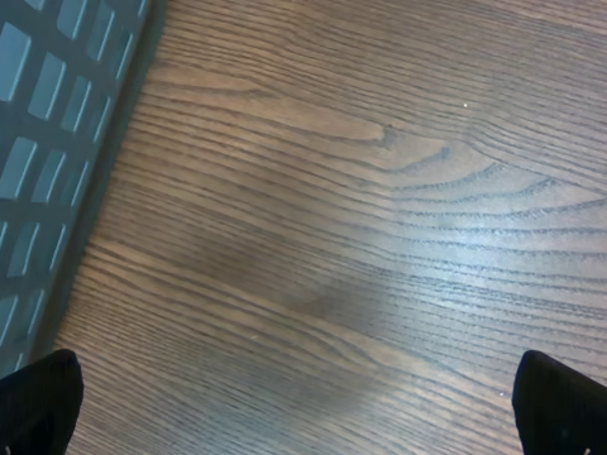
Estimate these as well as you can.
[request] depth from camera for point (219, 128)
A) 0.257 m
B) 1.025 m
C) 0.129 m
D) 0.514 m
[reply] A
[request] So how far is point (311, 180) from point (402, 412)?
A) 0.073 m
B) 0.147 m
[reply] B
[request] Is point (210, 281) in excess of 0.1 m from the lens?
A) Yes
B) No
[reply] A
